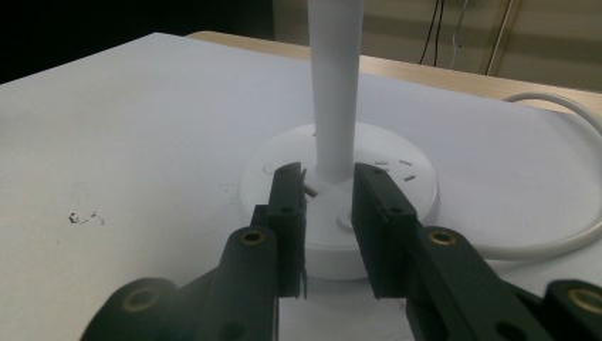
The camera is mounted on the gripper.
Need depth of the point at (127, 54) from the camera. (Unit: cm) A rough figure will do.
48cm
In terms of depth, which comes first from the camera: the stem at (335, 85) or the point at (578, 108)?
the stem at (335, 85)
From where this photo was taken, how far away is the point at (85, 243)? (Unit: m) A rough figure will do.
0.19m
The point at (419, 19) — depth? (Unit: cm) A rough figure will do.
126cm
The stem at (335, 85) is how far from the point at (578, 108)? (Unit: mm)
234mm
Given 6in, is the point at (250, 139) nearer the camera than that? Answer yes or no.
no
